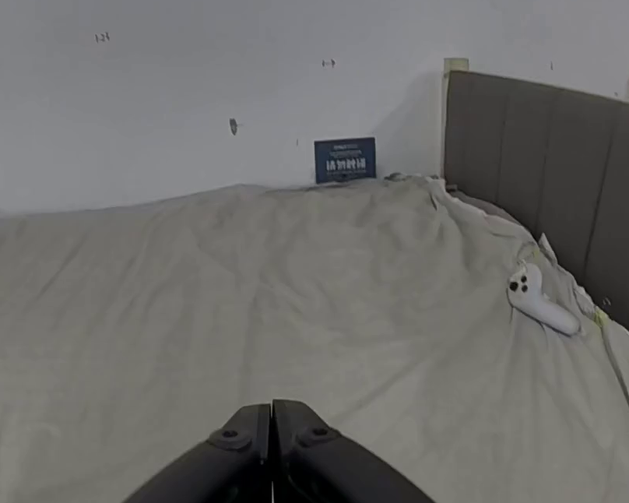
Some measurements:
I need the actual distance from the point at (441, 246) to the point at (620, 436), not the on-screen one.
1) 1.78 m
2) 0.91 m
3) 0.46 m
3)
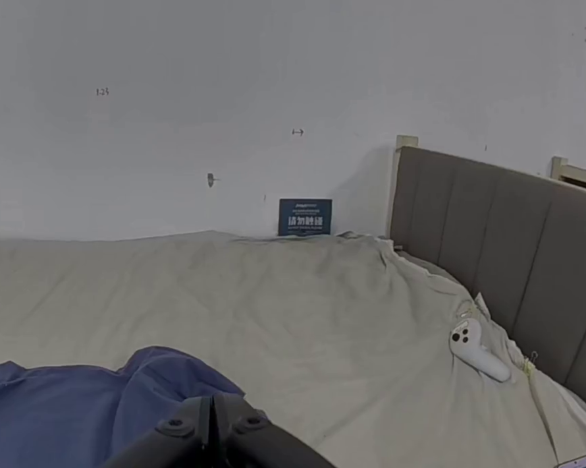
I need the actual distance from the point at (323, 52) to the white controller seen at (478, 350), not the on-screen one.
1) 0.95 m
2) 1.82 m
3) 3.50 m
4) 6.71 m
1)
